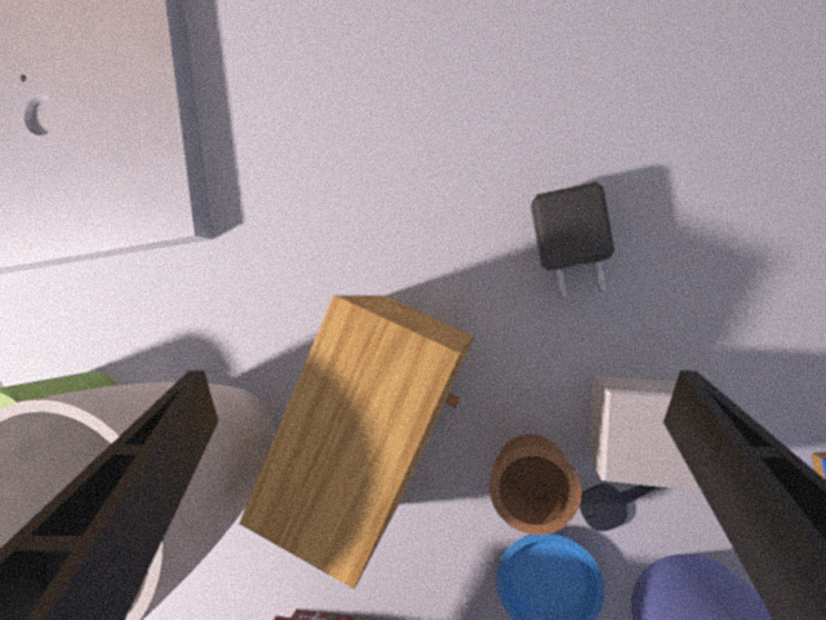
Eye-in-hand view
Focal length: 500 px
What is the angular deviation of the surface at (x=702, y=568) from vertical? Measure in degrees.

9

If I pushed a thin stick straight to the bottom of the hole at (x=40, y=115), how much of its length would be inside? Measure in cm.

0.5

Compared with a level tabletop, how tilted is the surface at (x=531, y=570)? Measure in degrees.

0

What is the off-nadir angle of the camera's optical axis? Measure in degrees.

11

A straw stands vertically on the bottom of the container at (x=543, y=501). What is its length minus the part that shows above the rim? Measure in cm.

3.0

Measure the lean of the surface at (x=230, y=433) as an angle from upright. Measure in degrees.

8

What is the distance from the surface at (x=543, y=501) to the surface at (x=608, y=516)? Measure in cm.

3.5

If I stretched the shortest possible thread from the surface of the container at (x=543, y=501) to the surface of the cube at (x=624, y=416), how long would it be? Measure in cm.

0.9

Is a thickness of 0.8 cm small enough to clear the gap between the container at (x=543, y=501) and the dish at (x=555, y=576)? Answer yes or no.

Yes

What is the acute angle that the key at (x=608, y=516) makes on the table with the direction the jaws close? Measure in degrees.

28

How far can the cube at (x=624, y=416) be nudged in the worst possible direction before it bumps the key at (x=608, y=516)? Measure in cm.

0.5

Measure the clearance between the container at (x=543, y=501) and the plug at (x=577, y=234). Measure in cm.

7.2

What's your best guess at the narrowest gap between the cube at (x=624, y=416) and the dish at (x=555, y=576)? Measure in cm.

4.4

